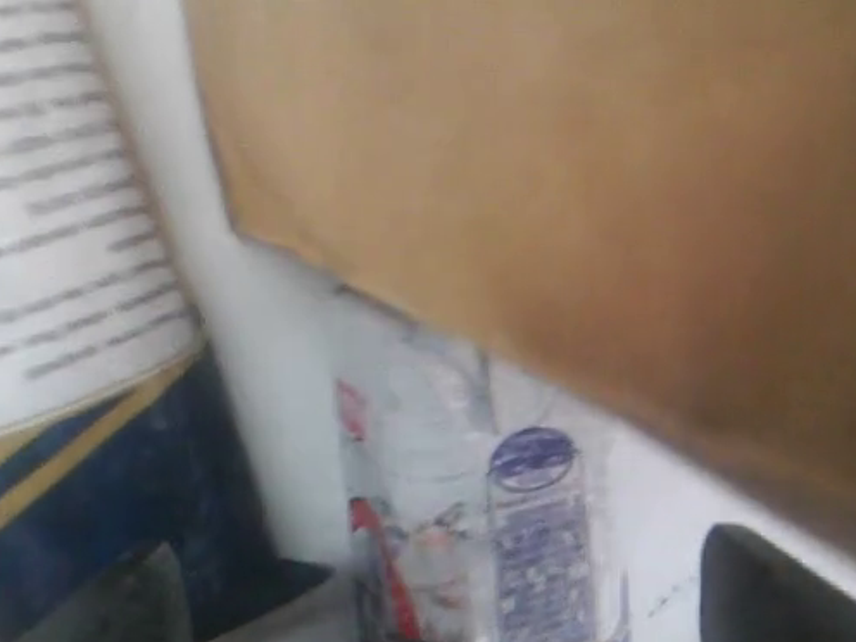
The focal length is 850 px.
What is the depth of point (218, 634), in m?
0.15
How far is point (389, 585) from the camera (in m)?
0.15
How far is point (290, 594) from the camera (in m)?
0.17
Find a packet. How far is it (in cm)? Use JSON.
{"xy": [492, 599], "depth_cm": 14.5}
